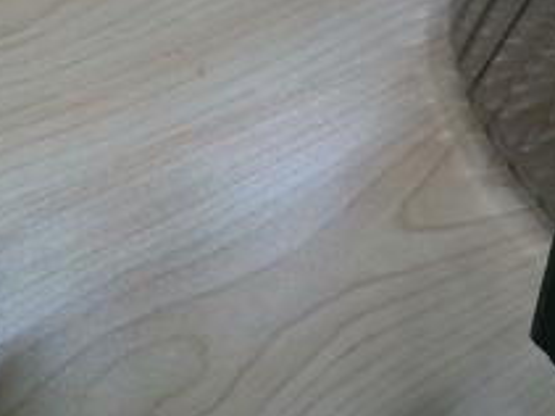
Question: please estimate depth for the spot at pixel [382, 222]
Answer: approx. 13.1 cm

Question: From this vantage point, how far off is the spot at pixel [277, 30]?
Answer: approx. 15.8 cm

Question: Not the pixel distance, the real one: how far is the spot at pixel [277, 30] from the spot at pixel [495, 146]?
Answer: approx. 6.4 cm

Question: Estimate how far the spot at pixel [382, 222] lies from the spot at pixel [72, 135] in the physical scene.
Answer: approx. 7.3 cm

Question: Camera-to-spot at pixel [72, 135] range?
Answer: approx. 12.6 cm

